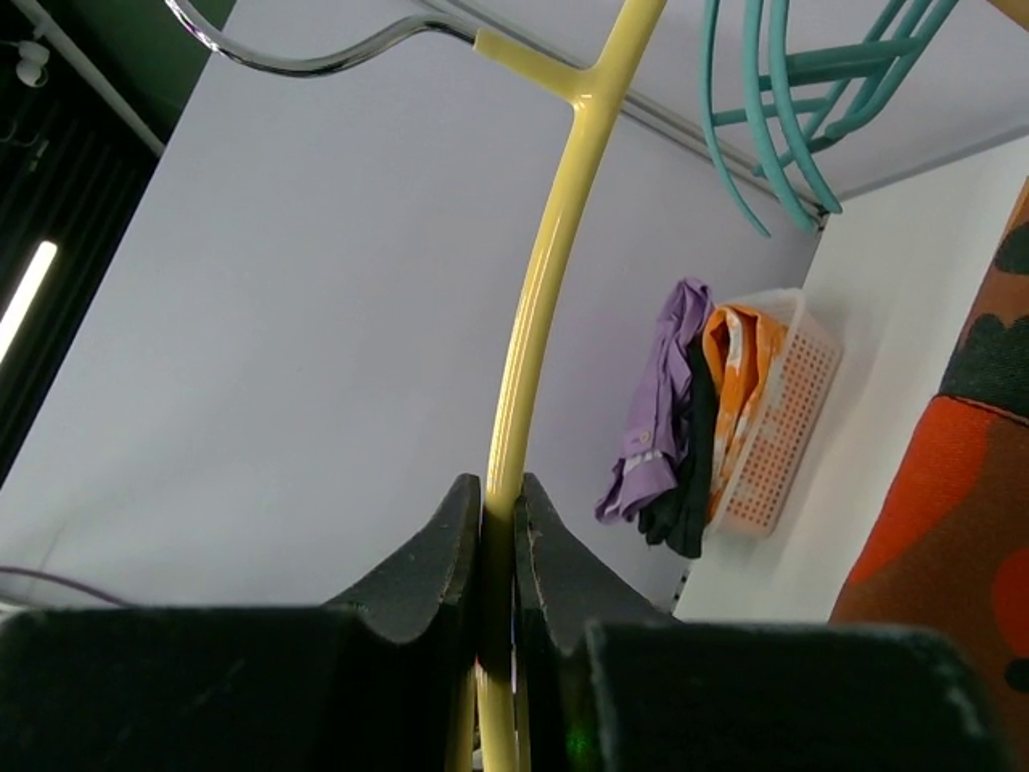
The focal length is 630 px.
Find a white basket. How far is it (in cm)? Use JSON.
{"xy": [801, 373], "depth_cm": 78.6}
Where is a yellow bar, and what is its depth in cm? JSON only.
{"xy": [595, 89], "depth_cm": 10.7}
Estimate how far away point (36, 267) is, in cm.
253.4
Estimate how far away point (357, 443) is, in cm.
91.6
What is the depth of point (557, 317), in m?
0.978
